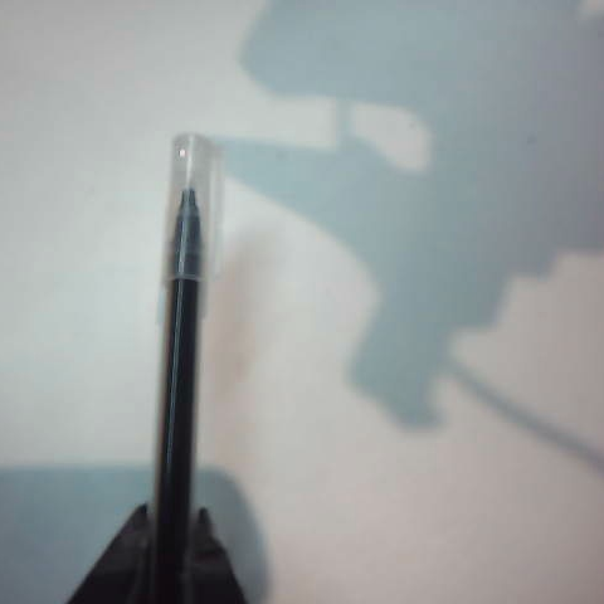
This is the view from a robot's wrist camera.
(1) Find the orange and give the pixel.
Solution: Orange not visible.
